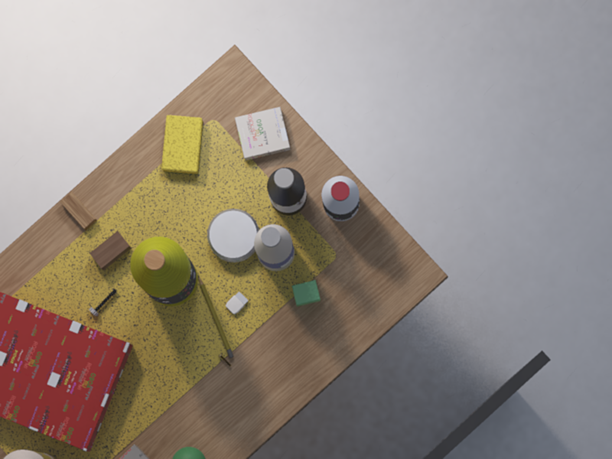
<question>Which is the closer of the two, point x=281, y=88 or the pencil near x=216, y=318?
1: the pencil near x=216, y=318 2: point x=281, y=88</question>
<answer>1: the pencil near x=216, y=318</answer>
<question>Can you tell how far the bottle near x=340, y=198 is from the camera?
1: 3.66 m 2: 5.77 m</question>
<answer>1: 3.66 m</answer>
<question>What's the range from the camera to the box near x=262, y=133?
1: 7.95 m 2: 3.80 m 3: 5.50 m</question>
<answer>2: 3.80 m</answer>
